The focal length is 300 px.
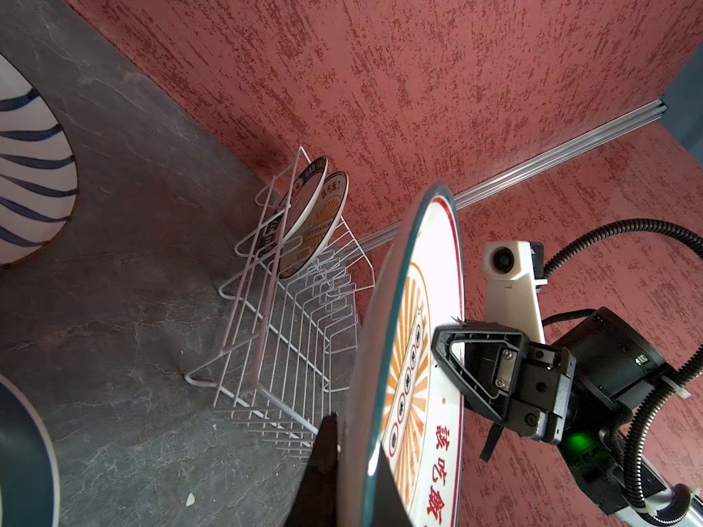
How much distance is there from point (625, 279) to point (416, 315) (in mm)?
845

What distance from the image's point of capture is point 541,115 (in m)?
0.708

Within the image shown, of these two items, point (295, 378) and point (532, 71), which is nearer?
point (295, 378)

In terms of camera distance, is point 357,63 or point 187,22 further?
point 357,63

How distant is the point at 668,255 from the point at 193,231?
101.6 cm

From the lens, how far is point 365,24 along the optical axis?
43.8 cm

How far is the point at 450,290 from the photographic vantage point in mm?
201

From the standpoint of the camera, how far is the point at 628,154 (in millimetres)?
809

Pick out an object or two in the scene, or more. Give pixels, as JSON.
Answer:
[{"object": "white wire dish rack", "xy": [293, 328]}]

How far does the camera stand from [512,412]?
219 millimetres

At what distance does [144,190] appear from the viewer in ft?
1.080

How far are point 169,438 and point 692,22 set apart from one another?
106.4 cm

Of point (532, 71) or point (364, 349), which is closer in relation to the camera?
point (364, 349)

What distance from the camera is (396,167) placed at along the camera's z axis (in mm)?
731

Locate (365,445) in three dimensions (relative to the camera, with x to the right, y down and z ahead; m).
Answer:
(0.003, 0.037, 0.065)

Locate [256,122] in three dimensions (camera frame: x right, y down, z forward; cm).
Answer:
(-17.2, -23.8, 53.1)

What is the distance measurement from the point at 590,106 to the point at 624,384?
744 millimetres

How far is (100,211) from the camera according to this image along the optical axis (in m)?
0.276
